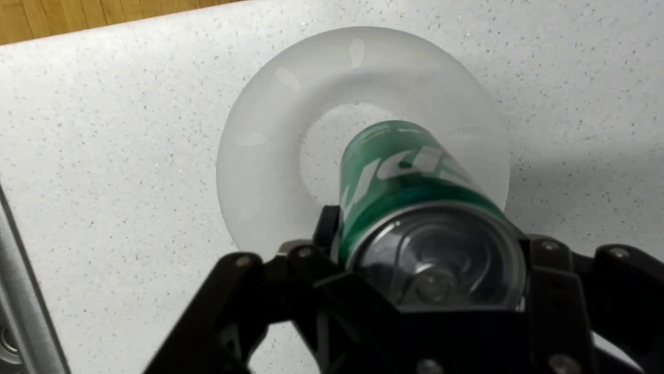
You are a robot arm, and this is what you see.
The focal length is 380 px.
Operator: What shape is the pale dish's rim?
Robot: round
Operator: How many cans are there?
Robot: one
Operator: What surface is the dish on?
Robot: a white speckled countertop
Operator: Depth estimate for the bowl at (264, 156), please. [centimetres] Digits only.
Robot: 30.7
